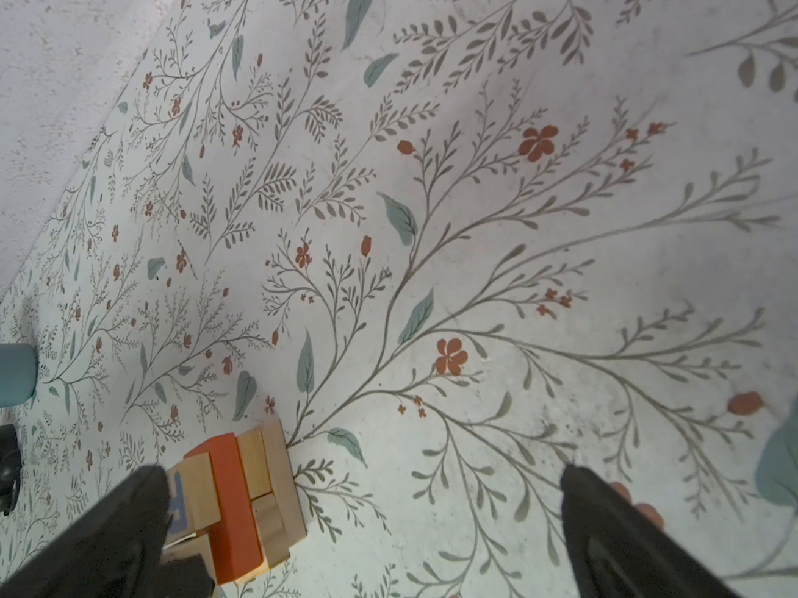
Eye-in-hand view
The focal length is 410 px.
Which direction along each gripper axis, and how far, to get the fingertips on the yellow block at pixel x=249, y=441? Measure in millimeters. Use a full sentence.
The hand-frame displacement from the fingertips to the yellow block at pixel x=249, y=441 is 61 millimeters left, 95 millimeters down and 95 millimeters forward.
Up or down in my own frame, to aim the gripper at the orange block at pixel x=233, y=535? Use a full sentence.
In the end effector's frame, pointing straight at the orange block at pixel x=233, y=535 requires the gripper to move down.
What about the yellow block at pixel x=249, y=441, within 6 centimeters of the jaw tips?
no
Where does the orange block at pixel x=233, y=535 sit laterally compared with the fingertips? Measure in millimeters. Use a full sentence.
In the left-right direction, the orange block at pixel x=233, y=535 is displaced from the claw by 61 millimeters left.
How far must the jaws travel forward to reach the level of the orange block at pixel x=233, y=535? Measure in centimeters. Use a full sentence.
The gripper's remaining advance to be level with the orange block at pixel x=233, y=535 is 5.6 centimeters.
